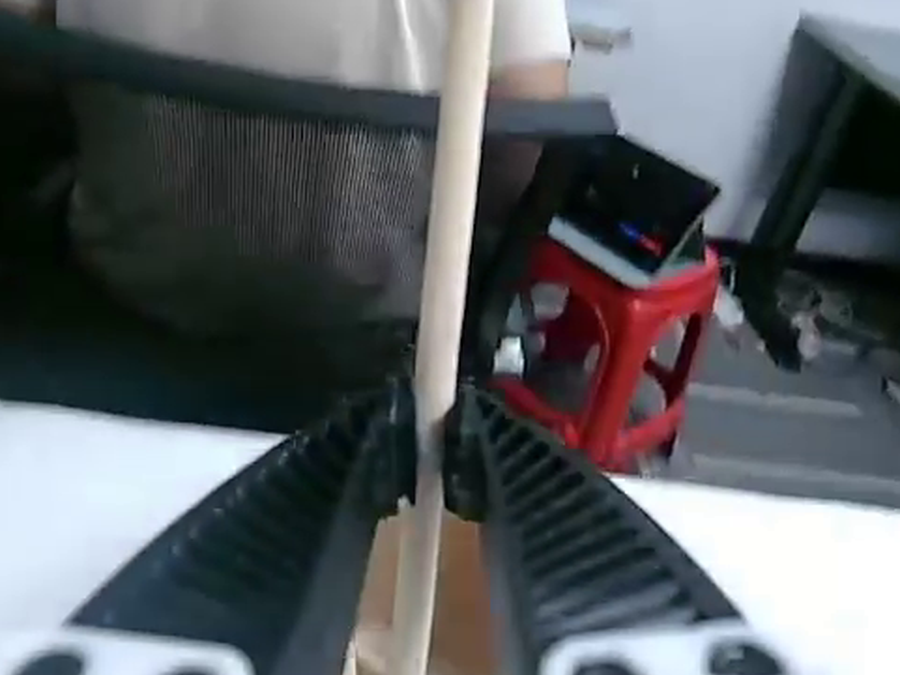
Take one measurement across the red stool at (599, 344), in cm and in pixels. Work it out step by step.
Real size ≈ 27.6 cm
Edge pixels: (542, 330), (691, 368)
Size in the image = √((691 - 542)² + (368 - 330)²) = 154 px
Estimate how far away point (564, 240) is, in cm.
136.2
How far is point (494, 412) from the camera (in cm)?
12.3
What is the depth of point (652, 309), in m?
1.309
